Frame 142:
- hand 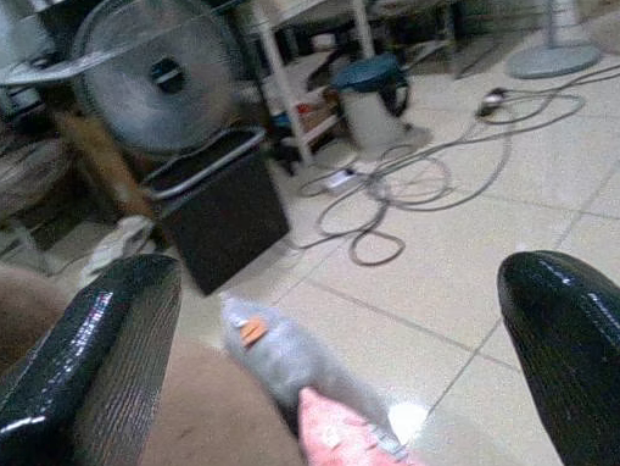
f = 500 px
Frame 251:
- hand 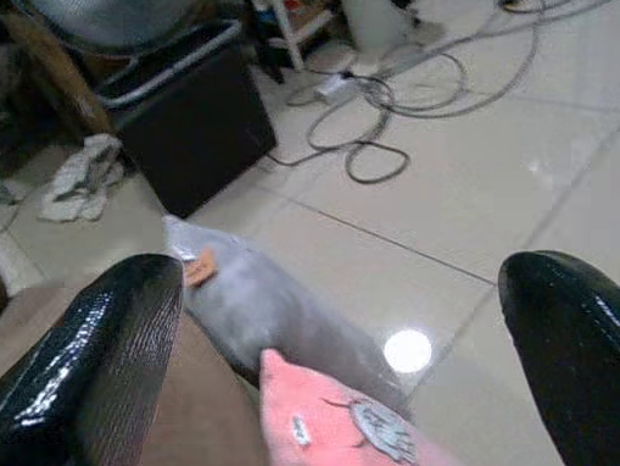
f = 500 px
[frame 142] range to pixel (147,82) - 51.2 in.
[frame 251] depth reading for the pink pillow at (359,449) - 15.3 in.
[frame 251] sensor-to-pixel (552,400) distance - 3.4 in.
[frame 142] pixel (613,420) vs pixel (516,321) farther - Pixel (516,321).
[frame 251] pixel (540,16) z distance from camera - 56.4 in.
